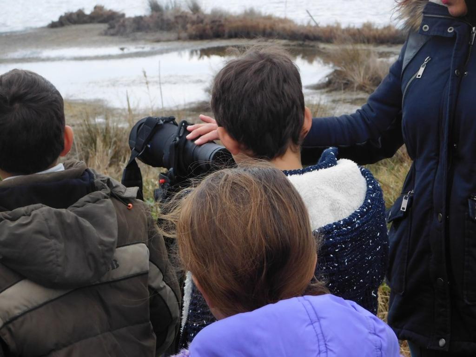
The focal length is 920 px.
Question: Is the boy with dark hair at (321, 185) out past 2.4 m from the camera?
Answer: no

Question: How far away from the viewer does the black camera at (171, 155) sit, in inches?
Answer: 79.4 in

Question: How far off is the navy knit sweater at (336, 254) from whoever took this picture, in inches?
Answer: 64.9 in

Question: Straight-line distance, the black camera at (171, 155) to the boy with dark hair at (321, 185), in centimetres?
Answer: 45.6 cm

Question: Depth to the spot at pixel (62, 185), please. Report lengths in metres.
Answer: 1.743 m

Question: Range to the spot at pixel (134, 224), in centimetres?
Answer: 182.6 cm

